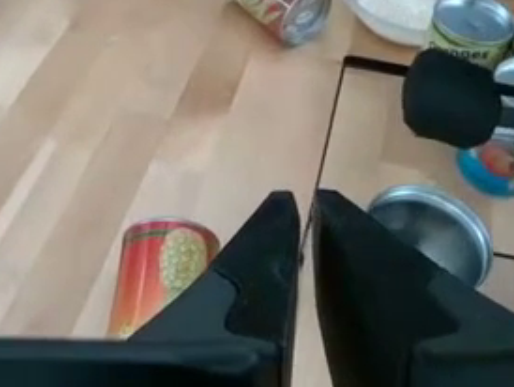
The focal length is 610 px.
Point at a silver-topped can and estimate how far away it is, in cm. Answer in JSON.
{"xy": [473, 19], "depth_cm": 51.5}
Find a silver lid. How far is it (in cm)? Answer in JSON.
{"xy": [436, 224], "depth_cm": 32.0}
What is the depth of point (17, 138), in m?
0.518
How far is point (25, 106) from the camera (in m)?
0.543
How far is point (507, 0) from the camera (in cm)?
69.2
